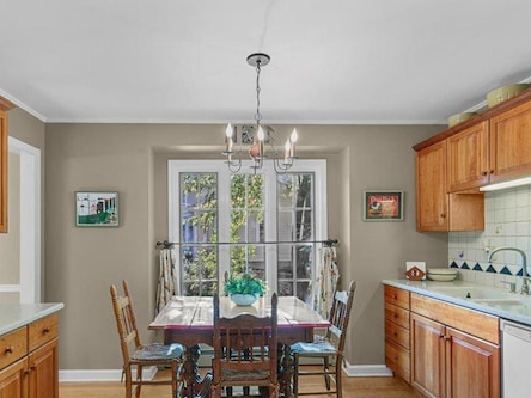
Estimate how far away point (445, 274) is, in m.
3.711
